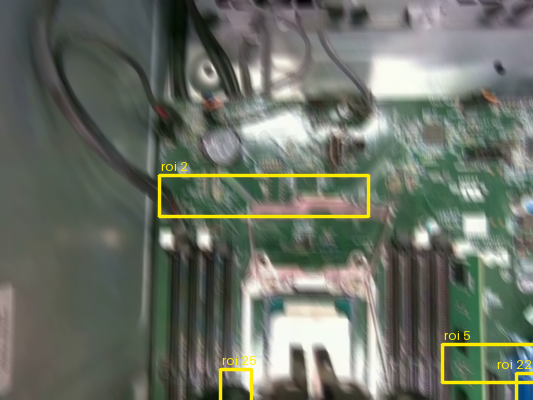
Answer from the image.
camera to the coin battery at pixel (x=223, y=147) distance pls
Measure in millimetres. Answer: The camera is 187 millimeters from the coin battery at pixel (x=223, y=147).
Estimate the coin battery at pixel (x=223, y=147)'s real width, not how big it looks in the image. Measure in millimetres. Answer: Around 22 millimeters, I'd say.
